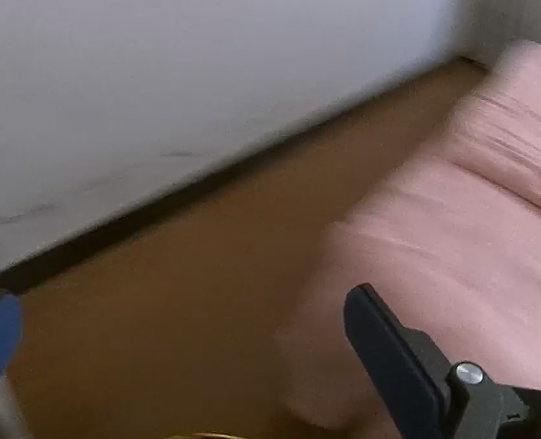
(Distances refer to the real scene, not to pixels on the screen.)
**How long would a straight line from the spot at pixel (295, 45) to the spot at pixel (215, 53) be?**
Roughly 27.6 centimetres

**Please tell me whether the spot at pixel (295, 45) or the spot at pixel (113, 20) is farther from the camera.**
The spot at pixel (295, 45)

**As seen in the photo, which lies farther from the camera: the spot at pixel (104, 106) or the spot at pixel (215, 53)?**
The spot at pixel (215, 53)

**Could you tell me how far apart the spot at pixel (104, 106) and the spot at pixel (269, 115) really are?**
Roughly 53.0 centimetres

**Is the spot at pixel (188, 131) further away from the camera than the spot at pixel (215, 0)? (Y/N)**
Y

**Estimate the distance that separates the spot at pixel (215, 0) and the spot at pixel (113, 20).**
Roughly 25.0 centimetres

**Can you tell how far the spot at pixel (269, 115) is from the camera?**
Roughly 116.2 centimetres

